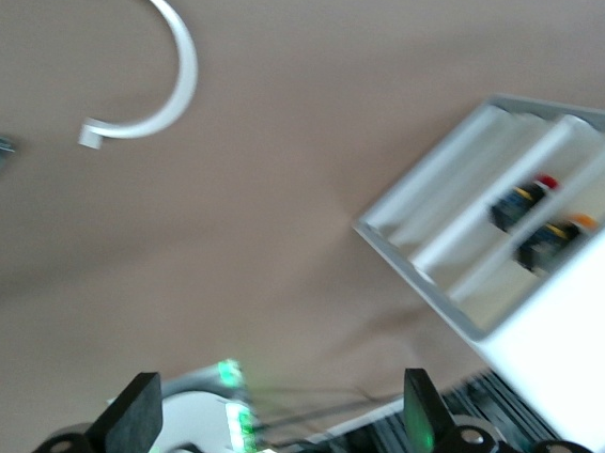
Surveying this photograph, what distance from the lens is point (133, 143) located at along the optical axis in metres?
0.485

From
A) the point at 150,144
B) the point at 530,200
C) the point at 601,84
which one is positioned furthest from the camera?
the point at 601,84

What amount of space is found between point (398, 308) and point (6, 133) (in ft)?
2.005

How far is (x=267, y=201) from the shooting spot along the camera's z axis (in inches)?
22.33

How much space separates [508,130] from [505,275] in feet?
0.700

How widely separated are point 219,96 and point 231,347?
0.382 m

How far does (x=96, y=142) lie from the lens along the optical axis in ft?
1.544

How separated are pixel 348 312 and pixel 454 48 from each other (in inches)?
16.97

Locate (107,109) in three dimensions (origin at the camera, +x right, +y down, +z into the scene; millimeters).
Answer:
(-217, -130, 462)

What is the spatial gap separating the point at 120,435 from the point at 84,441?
0.043 ft

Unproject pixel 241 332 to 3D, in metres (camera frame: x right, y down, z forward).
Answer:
(-0.095, 0.165, 0.647)

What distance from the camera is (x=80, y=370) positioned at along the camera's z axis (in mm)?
591

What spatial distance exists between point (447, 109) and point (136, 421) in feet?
1.880

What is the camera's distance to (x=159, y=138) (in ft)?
1.612

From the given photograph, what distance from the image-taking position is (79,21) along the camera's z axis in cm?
42.1

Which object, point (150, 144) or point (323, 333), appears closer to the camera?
point (150, 144)

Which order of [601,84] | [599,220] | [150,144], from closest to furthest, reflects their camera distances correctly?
[599,220]
[150,144]
[601,84]

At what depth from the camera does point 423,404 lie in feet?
0.401

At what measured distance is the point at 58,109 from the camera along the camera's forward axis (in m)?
0.448

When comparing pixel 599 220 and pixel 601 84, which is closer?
pixel 599 220

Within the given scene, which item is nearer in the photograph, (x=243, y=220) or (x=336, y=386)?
(x=243, y=220)

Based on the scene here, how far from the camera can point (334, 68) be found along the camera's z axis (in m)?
0.517

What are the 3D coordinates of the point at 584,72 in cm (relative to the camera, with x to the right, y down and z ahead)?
(43.9, -24.1, 62.9)
